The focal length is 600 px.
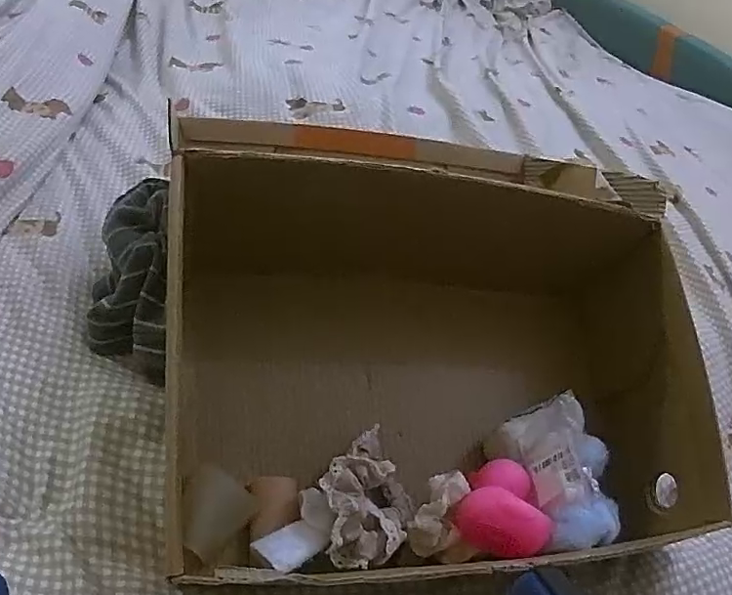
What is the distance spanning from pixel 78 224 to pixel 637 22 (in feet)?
4.55

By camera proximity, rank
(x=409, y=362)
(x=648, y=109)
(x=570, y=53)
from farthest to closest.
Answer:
(x=570, y=53) → (x=648, y=109) → (x=409, y=362)

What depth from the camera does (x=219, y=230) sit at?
0.31 m

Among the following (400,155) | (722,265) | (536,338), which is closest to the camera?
(536,338)

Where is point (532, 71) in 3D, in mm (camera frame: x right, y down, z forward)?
(331, -439, 1080)

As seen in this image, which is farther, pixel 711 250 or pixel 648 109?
pixel 648 109

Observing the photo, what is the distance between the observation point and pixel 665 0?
1245 millimetres

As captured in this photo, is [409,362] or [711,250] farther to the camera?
[711,250]

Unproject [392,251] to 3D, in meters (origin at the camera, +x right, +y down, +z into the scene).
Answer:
(0.016, -0.027, 0.353)

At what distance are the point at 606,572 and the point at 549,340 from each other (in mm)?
160

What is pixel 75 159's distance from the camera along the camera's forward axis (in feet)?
1.75

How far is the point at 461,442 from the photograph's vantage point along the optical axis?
34.3 cm

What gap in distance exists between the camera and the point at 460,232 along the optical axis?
1.120ft

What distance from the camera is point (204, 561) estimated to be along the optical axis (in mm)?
256

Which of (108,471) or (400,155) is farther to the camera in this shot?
(400,155)

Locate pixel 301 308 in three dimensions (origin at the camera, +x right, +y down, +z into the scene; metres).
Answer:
(-0.038, 0.006, 0.355)

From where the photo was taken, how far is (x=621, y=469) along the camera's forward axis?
35.6cm

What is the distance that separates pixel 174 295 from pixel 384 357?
160 millimetres

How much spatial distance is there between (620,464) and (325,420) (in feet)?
0.65

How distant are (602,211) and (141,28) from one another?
0.78 m

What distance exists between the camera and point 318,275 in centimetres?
36.6

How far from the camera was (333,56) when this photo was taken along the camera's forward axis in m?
0.91

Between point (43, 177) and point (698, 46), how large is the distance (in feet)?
4.35
